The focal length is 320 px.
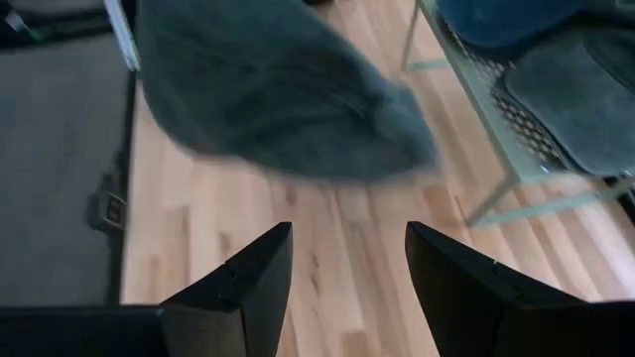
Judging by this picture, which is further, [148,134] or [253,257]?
[148,134]

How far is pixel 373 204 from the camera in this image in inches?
18.93

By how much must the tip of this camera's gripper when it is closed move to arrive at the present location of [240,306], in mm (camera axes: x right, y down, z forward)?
(-25, 4, -52)

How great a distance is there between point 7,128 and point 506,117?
0.796m

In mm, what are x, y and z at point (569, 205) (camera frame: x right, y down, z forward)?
(361, 40, 469)

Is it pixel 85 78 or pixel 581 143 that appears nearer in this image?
pixel 581 143

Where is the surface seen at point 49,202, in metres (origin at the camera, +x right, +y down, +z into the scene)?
(-0.431, 0.037, 0.498)

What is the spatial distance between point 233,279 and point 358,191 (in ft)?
1.413

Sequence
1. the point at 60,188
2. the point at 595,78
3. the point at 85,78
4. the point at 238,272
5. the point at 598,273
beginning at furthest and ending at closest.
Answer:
the point at 85,78 > the point at 60,188 > the point at 598,273 > the point at 595,78 > the point at 238,272

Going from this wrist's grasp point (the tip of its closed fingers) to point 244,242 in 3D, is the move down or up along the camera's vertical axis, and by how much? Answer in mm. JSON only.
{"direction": "down", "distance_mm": 73}

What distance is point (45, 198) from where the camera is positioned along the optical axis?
50.2 centimetres

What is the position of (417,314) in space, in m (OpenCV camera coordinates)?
(0.119, 0.174, 0.410)

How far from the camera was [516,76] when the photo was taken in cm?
33.4

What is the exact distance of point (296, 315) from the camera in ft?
1.361

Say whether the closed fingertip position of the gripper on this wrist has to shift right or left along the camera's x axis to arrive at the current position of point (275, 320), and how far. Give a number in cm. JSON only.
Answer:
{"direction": "left", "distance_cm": 2.3}

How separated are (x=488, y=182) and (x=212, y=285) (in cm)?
50.7

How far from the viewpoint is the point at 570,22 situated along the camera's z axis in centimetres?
33.2

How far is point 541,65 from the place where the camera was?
0.320 m

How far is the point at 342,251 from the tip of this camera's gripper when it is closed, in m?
0.352

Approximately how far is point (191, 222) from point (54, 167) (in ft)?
0.887

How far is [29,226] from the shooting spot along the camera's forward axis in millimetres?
482

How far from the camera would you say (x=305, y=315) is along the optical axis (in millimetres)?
415

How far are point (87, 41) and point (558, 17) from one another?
81.8 centimetres

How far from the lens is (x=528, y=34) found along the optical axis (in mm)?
359

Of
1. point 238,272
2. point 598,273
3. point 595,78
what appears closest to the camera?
point 238,272

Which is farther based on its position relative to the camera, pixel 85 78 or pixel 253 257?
pixel 85 78

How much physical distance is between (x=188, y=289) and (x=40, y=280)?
54.7cm
